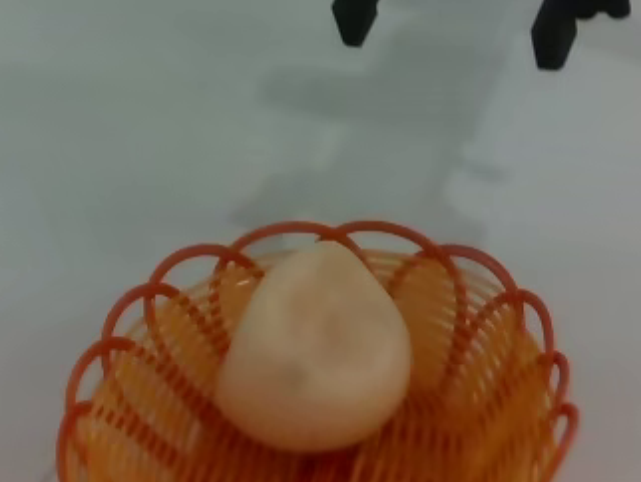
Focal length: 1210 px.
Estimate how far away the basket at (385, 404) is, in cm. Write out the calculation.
True span: about 14.2 cm
Edges: (66, 404), (568, 404)
Span in the image = 568 - 66 = 502 px
Depth = focal length * true span / span in the image = 1210 * 14.2 / 502 = 34.2 cm
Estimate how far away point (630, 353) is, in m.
0.425
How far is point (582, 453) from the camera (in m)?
0.381
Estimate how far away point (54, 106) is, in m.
0.600
